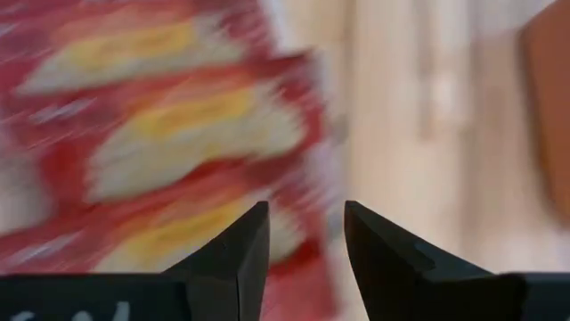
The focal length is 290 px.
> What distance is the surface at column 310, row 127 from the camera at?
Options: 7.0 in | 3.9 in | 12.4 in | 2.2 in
7.0 in
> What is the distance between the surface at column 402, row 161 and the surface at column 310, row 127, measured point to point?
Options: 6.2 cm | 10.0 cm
10.0 cm
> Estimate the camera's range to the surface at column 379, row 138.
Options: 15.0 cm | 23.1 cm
23.1 cm
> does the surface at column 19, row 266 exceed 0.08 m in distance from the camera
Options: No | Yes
Yes
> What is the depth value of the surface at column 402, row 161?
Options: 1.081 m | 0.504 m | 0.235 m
0.235 m
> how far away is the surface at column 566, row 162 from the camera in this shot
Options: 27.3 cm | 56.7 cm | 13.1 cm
27.3 cm
